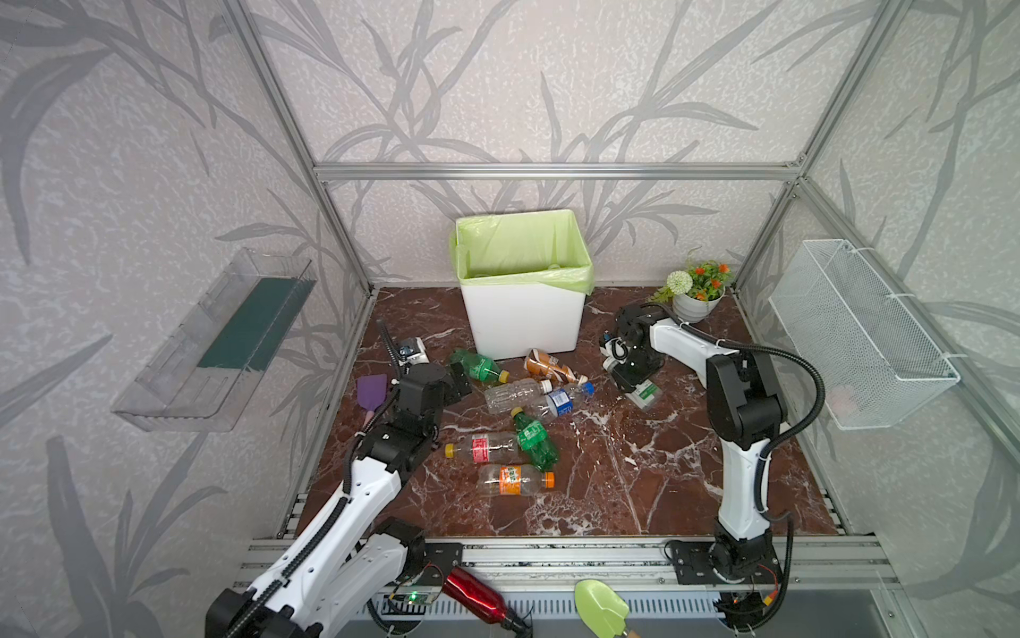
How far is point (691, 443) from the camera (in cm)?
91.5
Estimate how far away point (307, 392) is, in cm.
98.3
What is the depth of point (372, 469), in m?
0.52
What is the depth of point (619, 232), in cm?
114.8
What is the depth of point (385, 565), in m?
0.60
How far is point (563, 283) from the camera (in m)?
0.84
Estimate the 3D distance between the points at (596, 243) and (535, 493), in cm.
71.5
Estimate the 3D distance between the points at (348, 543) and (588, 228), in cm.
93.2
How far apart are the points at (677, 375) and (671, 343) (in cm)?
36.7
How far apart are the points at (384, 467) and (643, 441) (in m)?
0.60
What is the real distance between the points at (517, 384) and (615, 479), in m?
0.31
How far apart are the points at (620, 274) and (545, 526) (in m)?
0.78
